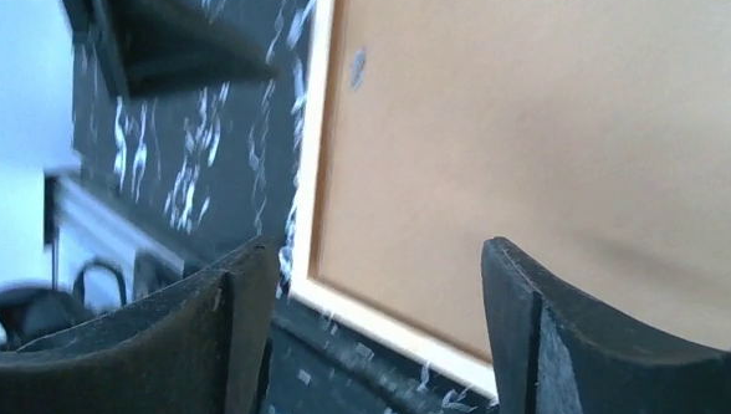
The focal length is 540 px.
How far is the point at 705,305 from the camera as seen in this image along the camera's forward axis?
7.99 inches

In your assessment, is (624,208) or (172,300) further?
(624,208)

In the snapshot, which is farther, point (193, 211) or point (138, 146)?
point (138, 146)

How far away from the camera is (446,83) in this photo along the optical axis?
0.27 metres

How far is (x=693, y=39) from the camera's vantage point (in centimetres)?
19.5

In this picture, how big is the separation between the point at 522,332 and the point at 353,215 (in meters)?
0.22

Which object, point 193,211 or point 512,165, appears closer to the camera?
point 512,165

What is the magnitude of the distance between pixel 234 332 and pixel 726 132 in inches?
7.43

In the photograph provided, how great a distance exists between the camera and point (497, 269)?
129mm

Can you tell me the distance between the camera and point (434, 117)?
27.7 cm

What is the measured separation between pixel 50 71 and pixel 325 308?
48.2 centimetres

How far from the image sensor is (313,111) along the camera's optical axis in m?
0.32

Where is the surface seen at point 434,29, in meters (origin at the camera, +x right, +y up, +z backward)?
(0.036, 0.091, -0.271)

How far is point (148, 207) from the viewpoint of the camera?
0.52 meters

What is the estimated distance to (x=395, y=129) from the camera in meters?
0.29

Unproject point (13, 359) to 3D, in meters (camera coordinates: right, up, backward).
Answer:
(-0.040, -0.017, -0.065)

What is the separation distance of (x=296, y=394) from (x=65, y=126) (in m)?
0.43

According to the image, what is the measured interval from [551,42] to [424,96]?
0.07 m

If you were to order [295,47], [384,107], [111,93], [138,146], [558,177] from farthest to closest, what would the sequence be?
[138,146] → [295,47] → [384,107] → [111,93] → [558,177]

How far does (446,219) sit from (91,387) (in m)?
0.23

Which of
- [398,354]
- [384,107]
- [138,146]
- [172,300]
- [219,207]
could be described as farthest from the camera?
[138,146]

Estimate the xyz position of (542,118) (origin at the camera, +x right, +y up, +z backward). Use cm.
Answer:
(8.1, 4.0, -23.8)

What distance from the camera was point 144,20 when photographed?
0.814 feet
